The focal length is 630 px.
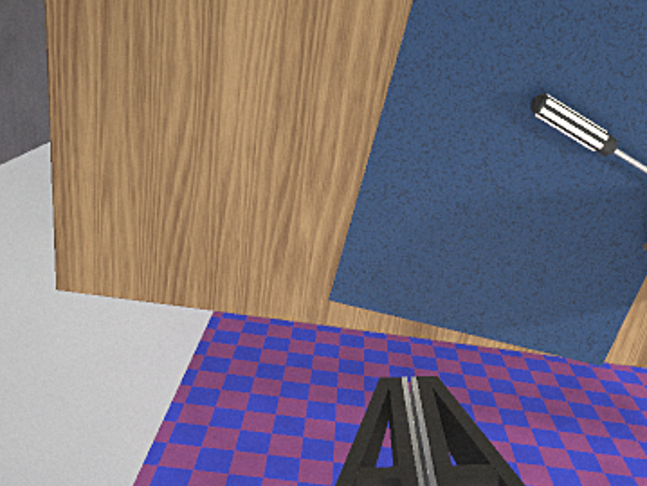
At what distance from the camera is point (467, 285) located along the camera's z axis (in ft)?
1.360

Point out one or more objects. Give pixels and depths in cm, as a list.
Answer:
- screwdriver (584, 132): 36.2 cm

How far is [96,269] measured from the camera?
1.399 feet

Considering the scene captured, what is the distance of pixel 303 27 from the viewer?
365 mm

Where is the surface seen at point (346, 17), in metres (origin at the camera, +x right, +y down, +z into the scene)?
(0.014, -0.128, 0.361)

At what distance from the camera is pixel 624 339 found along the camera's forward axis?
1.395 ft

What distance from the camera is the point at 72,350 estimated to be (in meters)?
1.401

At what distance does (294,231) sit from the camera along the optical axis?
0.409 m

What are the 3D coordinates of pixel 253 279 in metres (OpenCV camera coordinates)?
(-0.046, 0.025, 0.423)

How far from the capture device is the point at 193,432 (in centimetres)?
85.0

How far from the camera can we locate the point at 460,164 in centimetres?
38.6
